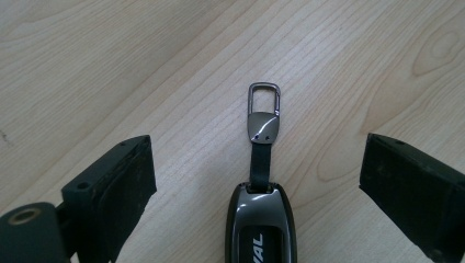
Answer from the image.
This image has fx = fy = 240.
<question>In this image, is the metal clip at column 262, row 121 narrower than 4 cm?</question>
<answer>yes</answer>
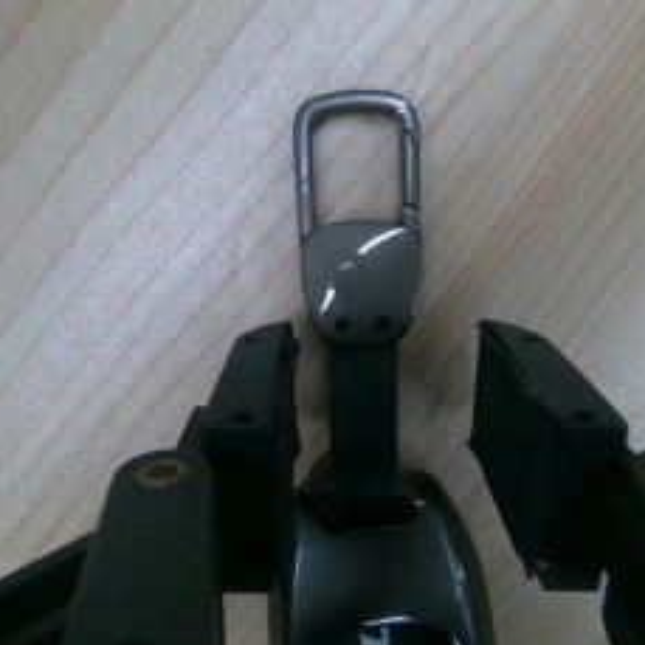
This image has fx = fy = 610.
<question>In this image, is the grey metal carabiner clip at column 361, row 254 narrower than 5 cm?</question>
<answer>yes</answer>
